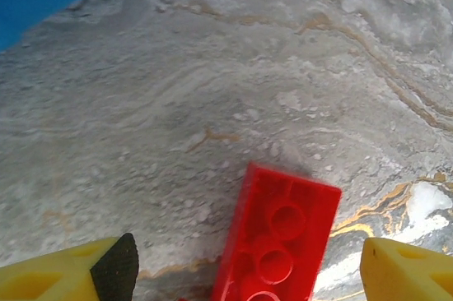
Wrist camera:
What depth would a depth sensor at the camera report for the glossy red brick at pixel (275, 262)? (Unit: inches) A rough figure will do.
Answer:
4 in or so.
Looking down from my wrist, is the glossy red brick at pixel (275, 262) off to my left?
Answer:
Nope.
